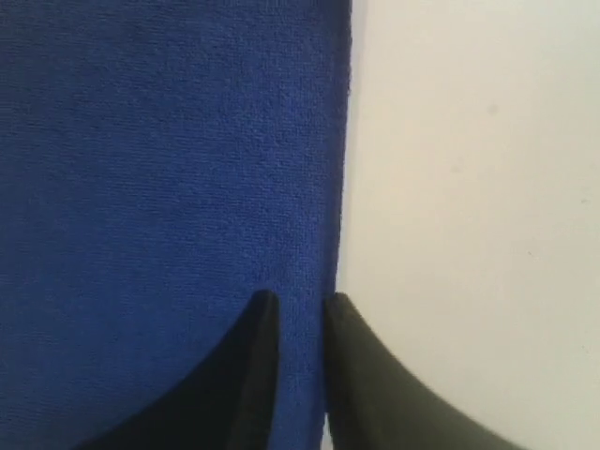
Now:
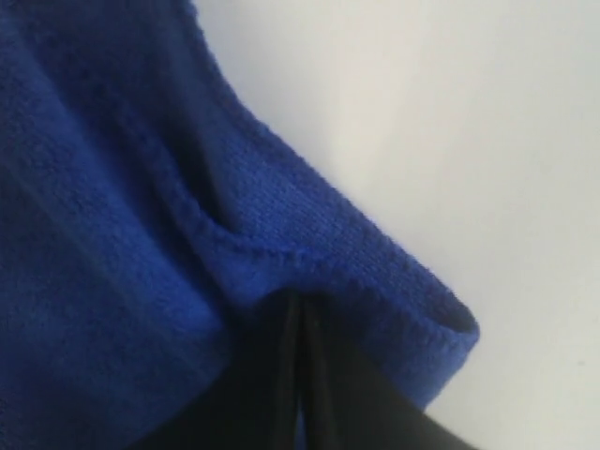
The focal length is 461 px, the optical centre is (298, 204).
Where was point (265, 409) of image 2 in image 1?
on the gripper
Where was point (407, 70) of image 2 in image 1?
out of view
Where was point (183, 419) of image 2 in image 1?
on the gripper
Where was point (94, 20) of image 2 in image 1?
out of view
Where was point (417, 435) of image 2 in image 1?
on the gripper
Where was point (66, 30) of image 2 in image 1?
out of view
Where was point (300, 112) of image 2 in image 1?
out of view
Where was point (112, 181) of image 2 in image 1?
out of view
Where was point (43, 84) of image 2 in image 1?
out of view
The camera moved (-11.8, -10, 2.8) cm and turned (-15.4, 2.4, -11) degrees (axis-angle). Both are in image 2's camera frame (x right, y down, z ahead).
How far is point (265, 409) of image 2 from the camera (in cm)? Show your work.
Match in image 1: it moves with the camera, so can't triangulate
Depth ≈ 6.8 cm
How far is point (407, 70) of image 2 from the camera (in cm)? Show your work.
Match in image 1: out of view, so can't triangulate
Depth ≈ 10.1 cm
